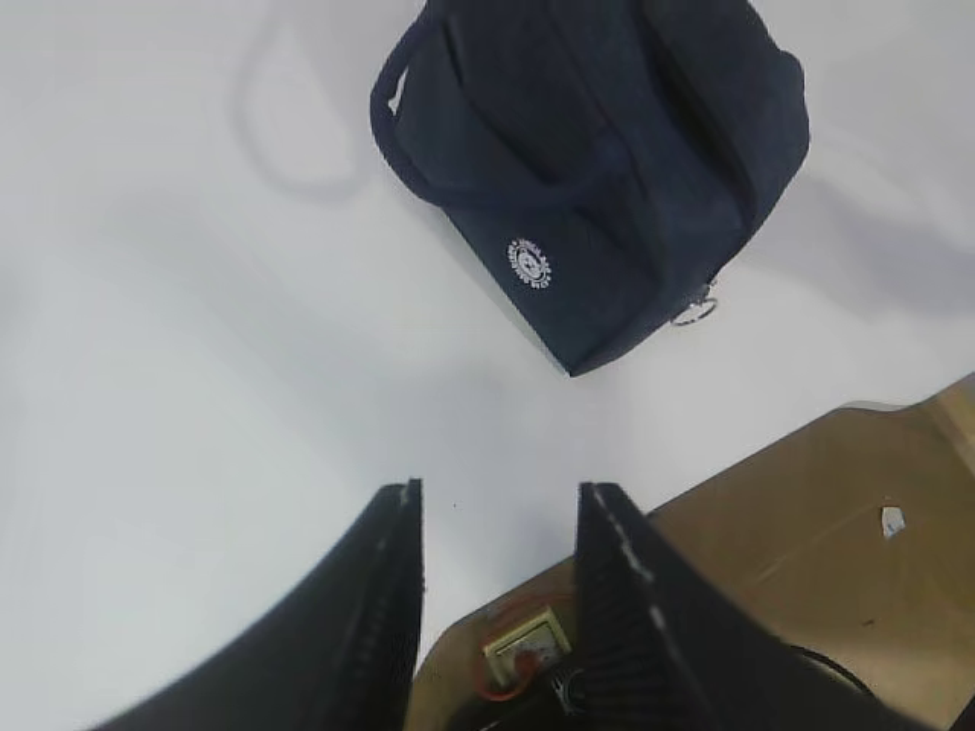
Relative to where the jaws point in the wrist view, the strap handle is 0.027 m up.
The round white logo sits 0.340 m from the gripper's fingertips.
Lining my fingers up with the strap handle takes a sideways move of 0.051 m to the right.
